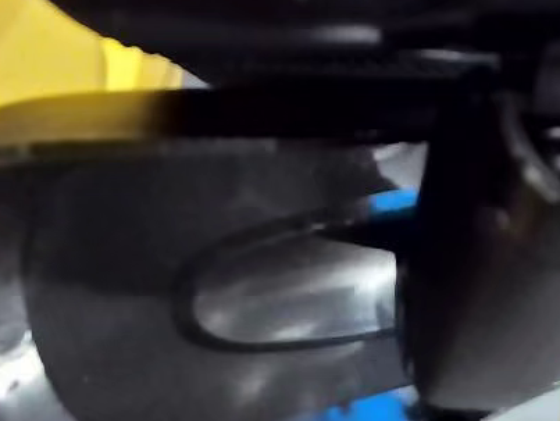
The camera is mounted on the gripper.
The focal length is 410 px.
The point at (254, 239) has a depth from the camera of 11.6 centimetres.
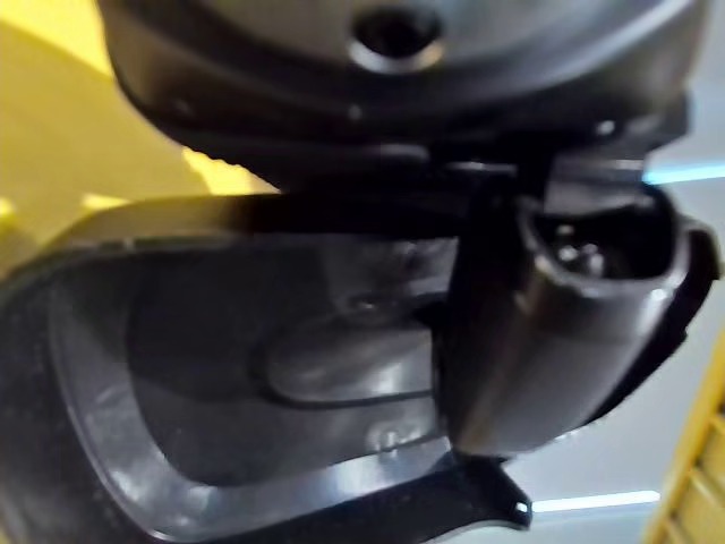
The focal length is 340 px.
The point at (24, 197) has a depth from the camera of 10.9 centimetres.
